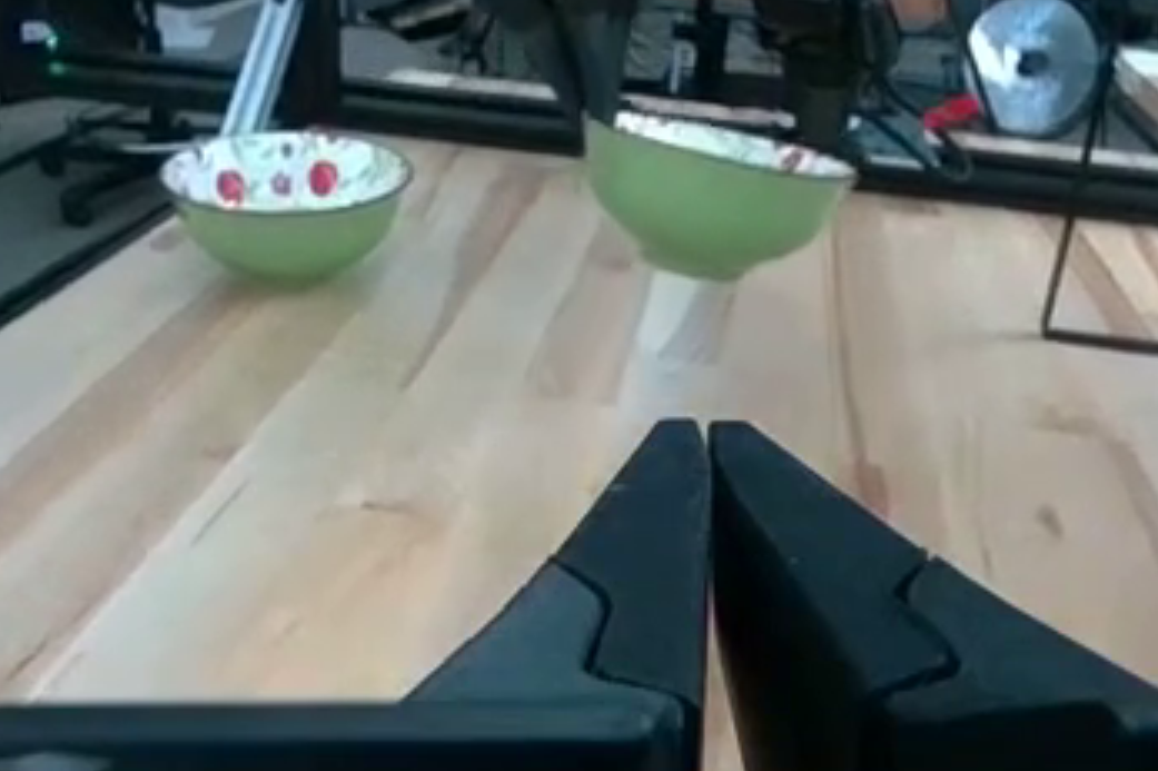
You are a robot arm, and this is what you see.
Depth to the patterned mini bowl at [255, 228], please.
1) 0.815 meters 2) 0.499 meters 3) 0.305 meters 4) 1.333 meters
2) 0.499 meters
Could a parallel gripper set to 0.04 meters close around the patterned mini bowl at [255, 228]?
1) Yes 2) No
2) No
